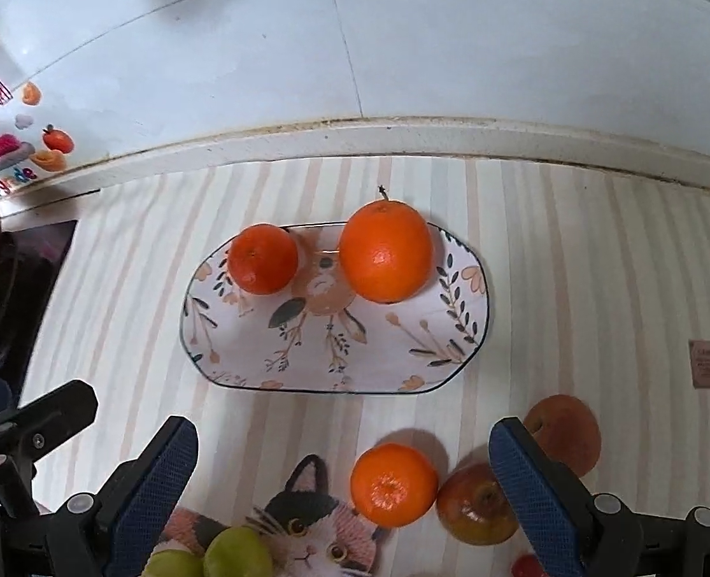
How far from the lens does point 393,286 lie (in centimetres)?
29.5

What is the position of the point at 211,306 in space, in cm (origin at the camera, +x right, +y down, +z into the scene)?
(-14.1, 1.7, 37.1)

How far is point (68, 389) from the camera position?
0.387ft

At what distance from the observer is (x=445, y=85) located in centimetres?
35.5

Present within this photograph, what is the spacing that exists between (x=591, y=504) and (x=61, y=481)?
0.501 meters

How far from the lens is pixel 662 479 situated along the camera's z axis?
0.238m

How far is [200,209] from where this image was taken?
17.81 inches

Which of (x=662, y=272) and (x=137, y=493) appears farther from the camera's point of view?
(x=662, y=272)

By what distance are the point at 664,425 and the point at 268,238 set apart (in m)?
0.399

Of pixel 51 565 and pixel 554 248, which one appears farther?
pixel 554 248

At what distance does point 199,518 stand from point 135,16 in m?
0.489

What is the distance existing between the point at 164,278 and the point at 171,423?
14.11 inches

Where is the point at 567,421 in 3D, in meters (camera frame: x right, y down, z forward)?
(0.149, 0.090, 0.235)

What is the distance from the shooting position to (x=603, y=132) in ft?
1.167

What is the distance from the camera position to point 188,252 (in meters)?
0.426

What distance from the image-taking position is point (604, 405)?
0.919ft

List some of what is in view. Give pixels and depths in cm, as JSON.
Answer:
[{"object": "apple", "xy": [475, 511], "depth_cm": 22.0}, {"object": "larger orange", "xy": [388, 253], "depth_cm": 29.0}, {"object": "mandarin", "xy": [262, 260], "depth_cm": 33.4}, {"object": "cherry tomato", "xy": [530, 572], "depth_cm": 22.1}, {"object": "floral oval plate", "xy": [377, 352], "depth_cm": 33.0}, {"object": "cat-shaped mat", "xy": [307, 549], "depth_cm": 26.9}]

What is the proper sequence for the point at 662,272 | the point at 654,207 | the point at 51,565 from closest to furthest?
the point at 51,565 < the point at 662,272 < the point at 654,207
